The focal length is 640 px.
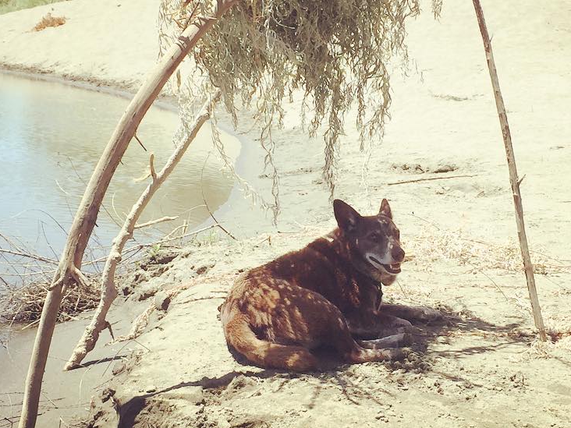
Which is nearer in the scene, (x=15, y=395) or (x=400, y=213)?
(x=15, y=395)

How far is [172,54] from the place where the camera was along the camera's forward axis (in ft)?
13.0

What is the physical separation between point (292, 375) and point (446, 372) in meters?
1.00

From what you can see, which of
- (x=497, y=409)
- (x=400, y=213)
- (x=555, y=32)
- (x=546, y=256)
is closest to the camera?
(x=497, y=409)

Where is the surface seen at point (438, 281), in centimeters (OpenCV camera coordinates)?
(142, 63, 596)

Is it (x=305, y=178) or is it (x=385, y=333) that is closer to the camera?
(x=385, y=333)

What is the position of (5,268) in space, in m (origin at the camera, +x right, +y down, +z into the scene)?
(-3.22, 0.63, 7.59)

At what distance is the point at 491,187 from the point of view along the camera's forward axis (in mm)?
8582

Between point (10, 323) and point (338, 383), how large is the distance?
3673mm

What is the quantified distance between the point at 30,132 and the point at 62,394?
1247cm

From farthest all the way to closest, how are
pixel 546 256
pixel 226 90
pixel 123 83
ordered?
pixel 123 83
pixel 546 256
pixel 226 90

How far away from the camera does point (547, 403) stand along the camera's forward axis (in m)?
3.69

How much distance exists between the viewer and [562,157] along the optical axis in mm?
9534

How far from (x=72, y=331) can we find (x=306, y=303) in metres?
2.80

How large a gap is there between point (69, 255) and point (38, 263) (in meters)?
3.36

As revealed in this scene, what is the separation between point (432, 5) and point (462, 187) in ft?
15.0

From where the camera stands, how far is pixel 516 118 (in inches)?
466

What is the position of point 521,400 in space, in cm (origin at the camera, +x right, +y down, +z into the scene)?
(139, 110, 374)

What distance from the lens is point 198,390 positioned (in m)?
4.11

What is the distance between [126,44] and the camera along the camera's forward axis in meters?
24.3

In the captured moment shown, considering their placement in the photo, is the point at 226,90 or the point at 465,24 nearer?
the point at 226,90

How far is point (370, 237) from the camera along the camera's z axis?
15.3ft

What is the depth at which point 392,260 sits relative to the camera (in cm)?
454
